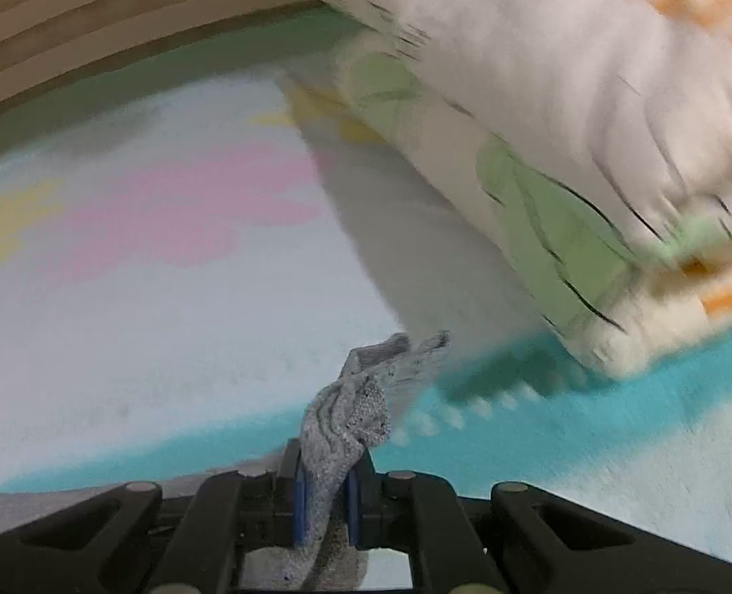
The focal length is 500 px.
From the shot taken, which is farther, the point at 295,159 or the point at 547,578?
the point at 295,159

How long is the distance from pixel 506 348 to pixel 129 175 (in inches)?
21.15

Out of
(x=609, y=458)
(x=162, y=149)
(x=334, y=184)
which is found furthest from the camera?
(x=162, y=149)

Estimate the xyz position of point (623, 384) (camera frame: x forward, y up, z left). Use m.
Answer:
(0.321, -0.058, -0.184)

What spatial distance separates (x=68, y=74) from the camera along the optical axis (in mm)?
996

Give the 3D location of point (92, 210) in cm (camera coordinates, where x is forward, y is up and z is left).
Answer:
(56.9, 11.6, 34.6)

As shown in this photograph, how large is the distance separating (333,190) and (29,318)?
13.81 inches

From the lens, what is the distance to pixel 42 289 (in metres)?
0.468

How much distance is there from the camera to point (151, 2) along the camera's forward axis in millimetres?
982

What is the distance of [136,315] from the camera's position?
420 millimetres

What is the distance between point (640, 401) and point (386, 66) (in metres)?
0.378

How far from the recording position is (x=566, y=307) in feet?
0.957

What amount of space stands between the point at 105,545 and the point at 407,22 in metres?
0.347

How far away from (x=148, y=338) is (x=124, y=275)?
0.108 meters

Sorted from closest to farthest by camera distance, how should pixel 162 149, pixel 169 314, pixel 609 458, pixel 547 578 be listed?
1. pixel 547 578
2. pixel 609 458
3. pixel 169 314
4. pixel 162 149

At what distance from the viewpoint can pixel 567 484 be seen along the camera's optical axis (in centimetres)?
27.3

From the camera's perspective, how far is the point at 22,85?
3.064 ft

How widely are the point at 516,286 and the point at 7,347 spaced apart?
479 mm

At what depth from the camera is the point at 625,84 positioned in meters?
0.195

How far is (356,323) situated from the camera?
38.3 cm

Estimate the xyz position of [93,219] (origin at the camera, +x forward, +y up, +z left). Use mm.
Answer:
(553, 101, 334)

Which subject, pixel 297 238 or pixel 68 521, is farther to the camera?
pixel 297 238
